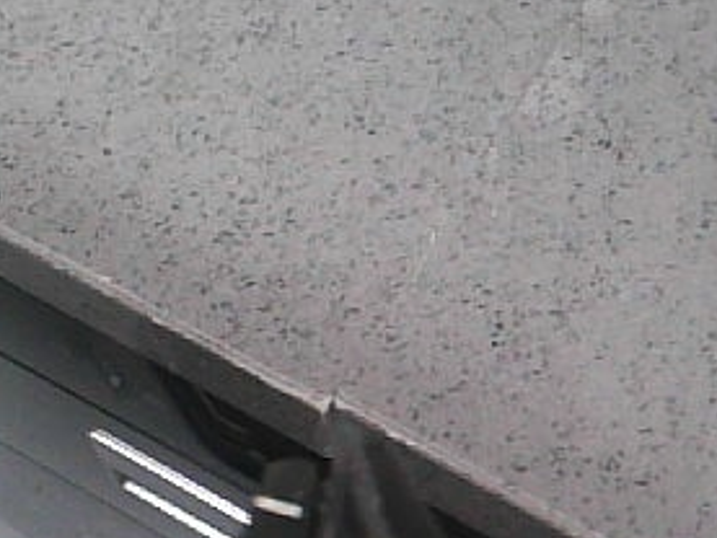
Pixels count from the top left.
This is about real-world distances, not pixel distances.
### Measure the straight-line distance from the point at (156, 159) to the point at (609, 459). Roughly is fine. Tell me briefly.
About 16 centimeters.

### In this picture, how far from the camera is the point at (682, 205)? Roughly is fine. Tell me briefly.
I'd estimate 37 centimeters.

### distance from camera to the point at (689, 257)? Roughly is fine. Tell me briefly.
Approximately 37 centimeters.

### i need the depth for the point at (713, 19)
Roughly is fine. Tell me briefly.
41 centimeters from the camera.

### Find out if the point at (112, 73) is farther than 30 centimeters from the camera
Return a boolean.
true

### For the log: distance between the point at (112, 73) and the point at (713, 19)? Roughly is fine. Tell me briefly.
About 19 centimeters apart.

### camera to the point at (645, 368) distance pls
Roughly is fine. Tell me briefly.
Estimated at 35 centimeters.

### How far away does the point at (156, 159) sit from the point where this was shot? Roughly is fine. Tell me briefly.
Its depth is about 39 centimeters.

